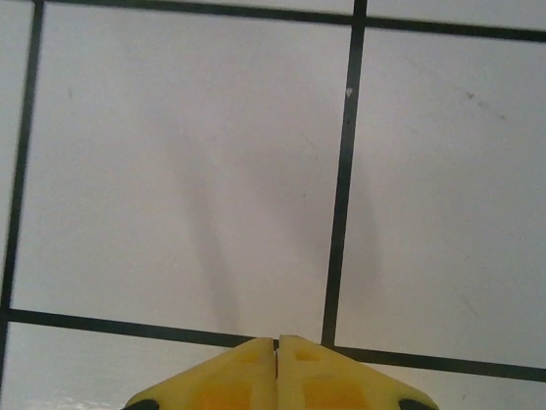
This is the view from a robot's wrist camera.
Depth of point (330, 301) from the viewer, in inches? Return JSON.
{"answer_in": 4.5}
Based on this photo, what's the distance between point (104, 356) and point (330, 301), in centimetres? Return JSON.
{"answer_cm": 7.1}
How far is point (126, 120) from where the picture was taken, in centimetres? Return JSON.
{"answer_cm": 11.9}
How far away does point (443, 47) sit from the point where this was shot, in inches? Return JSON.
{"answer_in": 4.6}
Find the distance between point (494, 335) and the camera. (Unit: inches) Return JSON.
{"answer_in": 4.5}
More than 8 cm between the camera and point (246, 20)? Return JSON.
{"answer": true}
